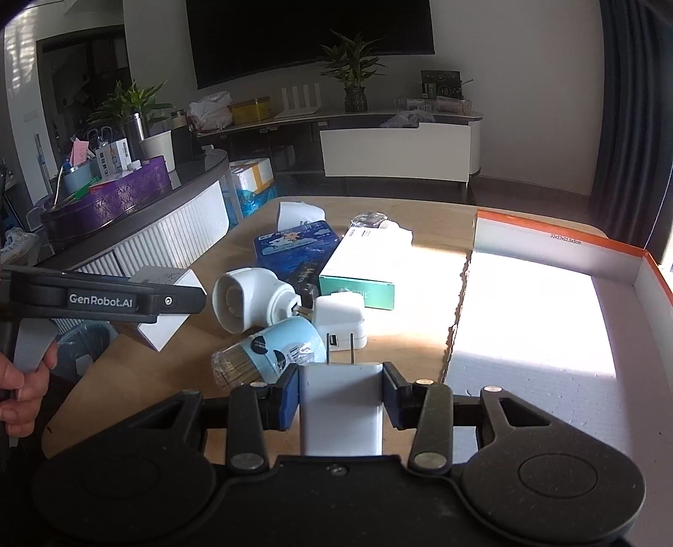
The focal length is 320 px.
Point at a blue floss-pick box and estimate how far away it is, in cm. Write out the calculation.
Position in the image: (281, 251)
Edge pixels: (257, 262), (340, 239)
Apparent span = sqrt((340 - 257)**2 + (262 - 239)**2) = 86 px
Actual span ~ 8.8 cm
Depth = focal length * actual span / apparent span = 320 * 8.8 / 86 = 32.7 cm
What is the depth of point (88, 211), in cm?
38.4
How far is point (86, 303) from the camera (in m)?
0.111
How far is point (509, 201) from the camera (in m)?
1.336
